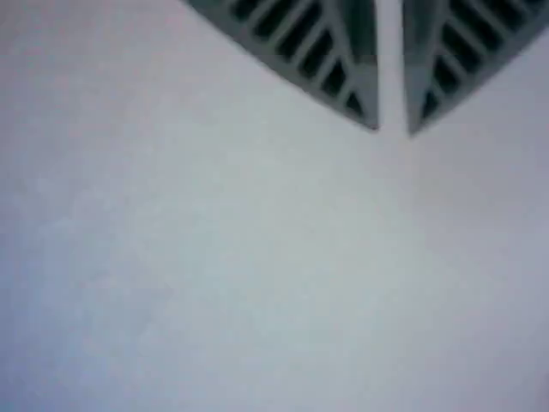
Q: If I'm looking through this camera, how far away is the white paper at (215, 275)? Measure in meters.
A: Looks like 0.217 m.
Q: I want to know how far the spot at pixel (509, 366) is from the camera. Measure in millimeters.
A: That's 193 mm.
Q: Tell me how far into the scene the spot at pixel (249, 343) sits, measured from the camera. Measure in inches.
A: The camera is 8.1 in from the spot at pixel (249, 343).
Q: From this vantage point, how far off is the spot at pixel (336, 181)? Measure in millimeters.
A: It's 223 mm away.
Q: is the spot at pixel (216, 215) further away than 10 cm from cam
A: yep
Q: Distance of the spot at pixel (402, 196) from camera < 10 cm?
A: nope
